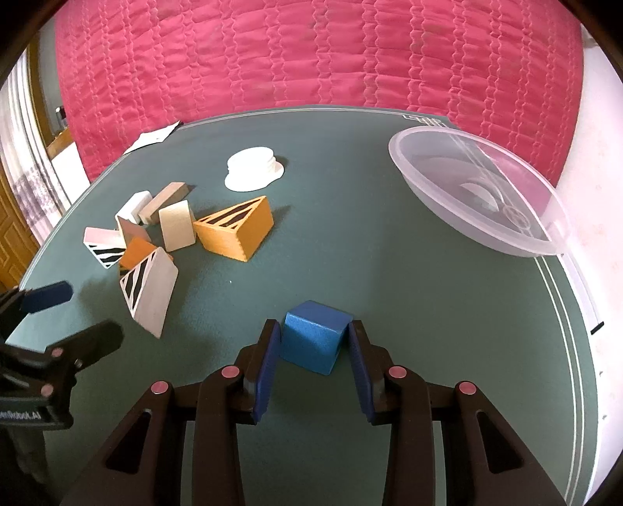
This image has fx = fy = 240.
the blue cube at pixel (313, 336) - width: 3.1 cm
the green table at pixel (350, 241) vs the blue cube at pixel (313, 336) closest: the blue cube
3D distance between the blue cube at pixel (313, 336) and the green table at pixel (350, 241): 8.5 cm
